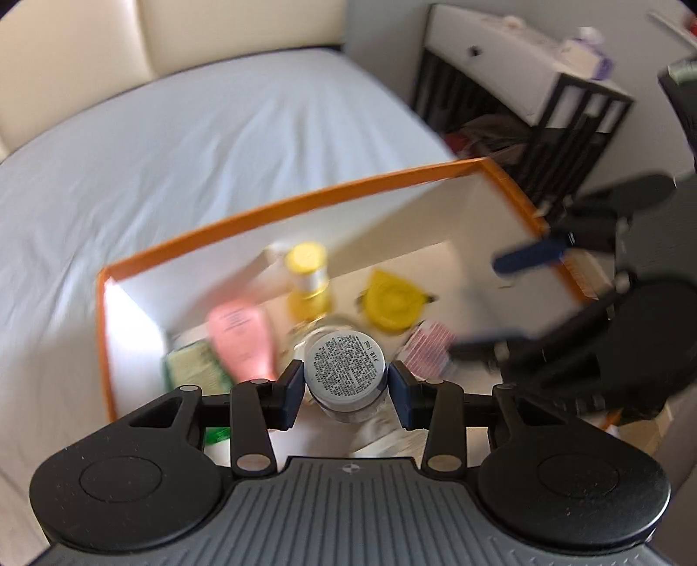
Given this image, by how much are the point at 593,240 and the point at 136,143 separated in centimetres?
59.3

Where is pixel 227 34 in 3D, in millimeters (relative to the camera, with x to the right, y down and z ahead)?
(-262, -547, 490)

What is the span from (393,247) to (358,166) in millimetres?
149

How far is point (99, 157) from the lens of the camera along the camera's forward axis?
0.384 meters

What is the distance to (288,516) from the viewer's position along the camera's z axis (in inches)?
1.78

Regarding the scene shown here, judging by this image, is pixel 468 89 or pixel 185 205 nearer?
pixel 185 205

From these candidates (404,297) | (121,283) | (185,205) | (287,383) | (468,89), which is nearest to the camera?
(287,383)

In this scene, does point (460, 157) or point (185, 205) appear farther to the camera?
point (460, 157)

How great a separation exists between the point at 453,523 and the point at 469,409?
0.049 meters

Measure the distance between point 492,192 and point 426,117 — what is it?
877 mm

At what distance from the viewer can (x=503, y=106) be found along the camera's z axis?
0.555 metres

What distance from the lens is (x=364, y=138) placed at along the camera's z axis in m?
0.422

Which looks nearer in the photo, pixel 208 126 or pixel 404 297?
pixel 404 297

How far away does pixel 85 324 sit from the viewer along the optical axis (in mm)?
256

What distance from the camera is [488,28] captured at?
1.586 ft

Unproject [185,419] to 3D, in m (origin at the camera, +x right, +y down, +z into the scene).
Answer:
(-0.043, 0.034, 0.072)

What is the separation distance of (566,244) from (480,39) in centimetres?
64.5

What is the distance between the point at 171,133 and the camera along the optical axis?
411 mm

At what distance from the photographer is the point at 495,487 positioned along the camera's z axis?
49 mm

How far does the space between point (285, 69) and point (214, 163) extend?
323 mm

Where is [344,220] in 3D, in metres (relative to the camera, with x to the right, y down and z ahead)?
(-0.004, -0.053, 0.241)

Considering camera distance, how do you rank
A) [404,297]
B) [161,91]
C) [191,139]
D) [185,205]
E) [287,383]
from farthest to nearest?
[161,91]
[191,139]
[185,205]
[404,297]
[287,383]

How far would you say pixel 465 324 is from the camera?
0.939ft
